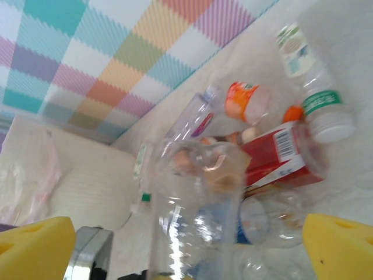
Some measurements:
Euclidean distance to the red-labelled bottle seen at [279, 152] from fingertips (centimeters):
19
